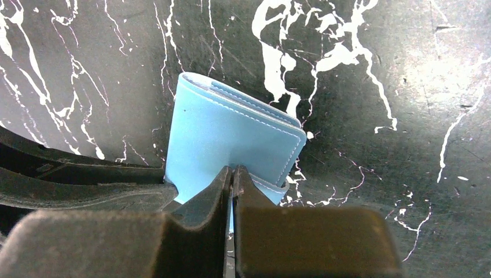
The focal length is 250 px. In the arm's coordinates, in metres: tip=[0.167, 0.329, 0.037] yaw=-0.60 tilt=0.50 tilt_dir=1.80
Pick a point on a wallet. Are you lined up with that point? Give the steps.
Wallet: pixel (230, 131)
Where the gripper would land: (246, 151)
Gap right in the image ≈ -0.003 m
Gap up in the image ≈ 0.025 m
Image right, in the arm's axes = (cos(yaw), sin(yaw)) = (cos(-0.60), sin(-0.60)) = (0.825, -0.565)
Image up, in the arm's axes = (-sin(yaw), cos(yaw)) = (0.565, 0.825)
Move = gap right × image right + gap up × image up = -0.003 × (0.825, -0.565) + 0.025 × (0.565, 0.825) = (0.012, 0.022) m
Goal = tip + move = (0.167, 0.329) + (0.012, 0.022) = (0.179, 0.351) m
Distance to move = √(0.012² + 0.022²) = 0.025 m
Lined up (within 0.02 m)? 0.025 ≥ 0.02, so no
